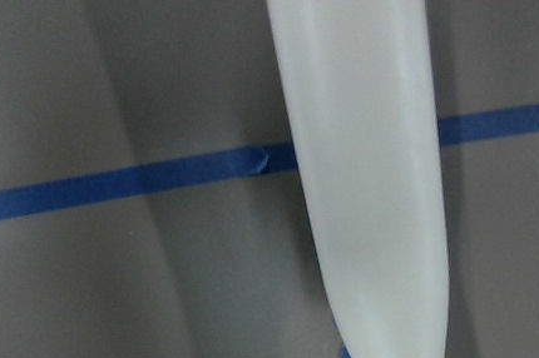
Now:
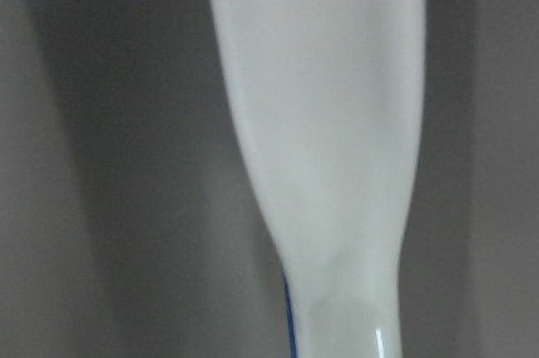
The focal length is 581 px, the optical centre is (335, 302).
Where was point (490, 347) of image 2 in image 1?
out of view
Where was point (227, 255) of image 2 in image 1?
out of view
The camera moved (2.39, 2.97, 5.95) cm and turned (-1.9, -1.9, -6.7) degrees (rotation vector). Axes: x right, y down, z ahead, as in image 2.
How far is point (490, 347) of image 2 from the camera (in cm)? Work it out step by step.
In image 1: out of view, so can't triangulate
Depth by eye ≈ 19.5 cm
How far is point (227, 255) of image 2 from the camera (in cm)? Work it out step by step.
In image 1: out of view, so can't triangulate
Depth by eye ≈ 17.9 cm
